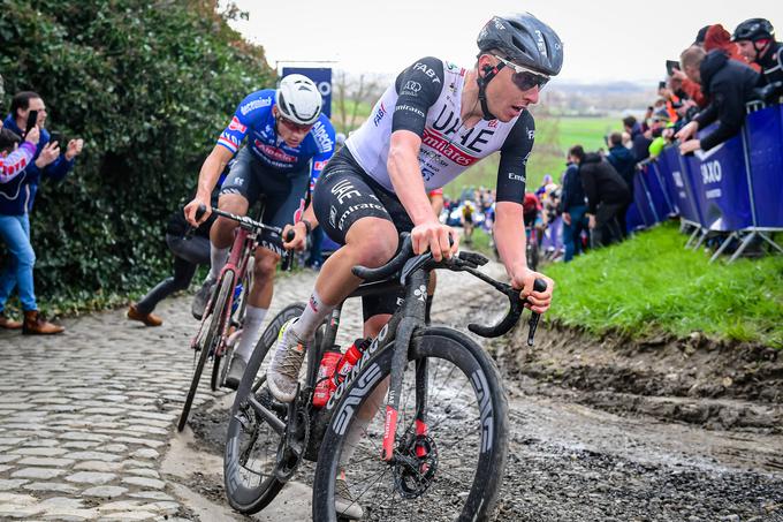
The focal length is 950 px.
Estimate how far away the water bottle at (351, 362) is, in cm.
403.3
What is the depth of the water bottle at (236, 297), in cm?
681.4
